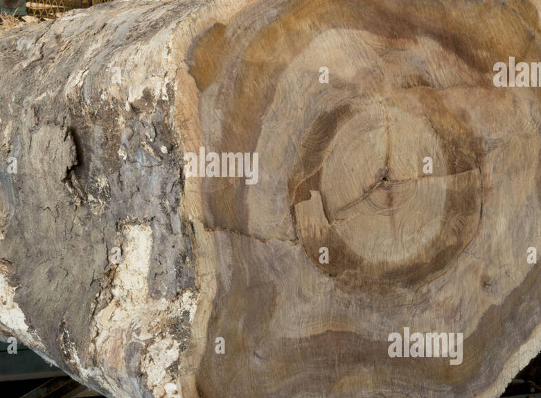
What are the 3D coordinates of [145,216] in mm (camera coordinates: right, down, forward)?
(-259, 37, 1737)

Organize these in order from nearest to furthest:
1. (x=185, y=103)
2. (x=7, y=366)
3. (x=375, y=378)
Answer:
(x=185, y=103), (x=375, y=378), (x=7, y=366)

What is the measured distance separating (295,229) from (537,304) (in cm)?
81

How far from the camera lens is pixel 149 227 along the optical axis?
1740mm

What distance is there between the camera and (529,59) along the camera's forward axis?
7.03ft

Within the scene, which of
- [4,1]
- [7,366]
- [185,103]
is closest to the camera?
[185,103]

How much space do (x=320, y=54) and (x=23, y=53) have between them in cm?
97

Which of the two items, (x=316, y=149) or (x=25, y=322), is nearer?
(x=316, y=149)

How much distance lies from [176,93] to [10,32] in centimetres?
134

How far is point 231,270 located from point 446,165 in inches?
23.9

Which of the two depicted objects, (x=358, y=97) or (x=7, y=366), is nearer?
(x=358, y=97)

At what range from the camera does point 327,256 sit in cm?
181

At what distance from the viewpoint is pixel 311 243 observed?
1.79 m

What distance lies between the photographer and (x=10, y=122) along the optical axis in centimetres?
218

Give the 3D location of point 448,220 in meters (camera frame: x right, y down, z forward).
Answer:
(0.42, 0.05, 2.01)

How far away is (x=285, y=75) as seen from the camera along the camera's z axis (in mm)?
1745

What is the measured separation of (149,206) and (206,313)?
0.83 feet

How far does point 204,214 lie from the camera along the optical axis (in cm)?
162

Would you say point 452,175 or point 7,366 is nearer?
point 452,175

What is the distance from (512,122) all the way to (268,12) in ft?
2.46

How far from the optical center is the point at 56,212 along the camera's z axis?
80.6 inches

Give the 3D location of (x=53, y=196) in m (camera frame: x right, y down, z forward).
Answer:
(-0.53, -0.01, 2.03)

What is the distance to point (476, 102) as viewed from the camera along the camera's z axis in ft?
6.77
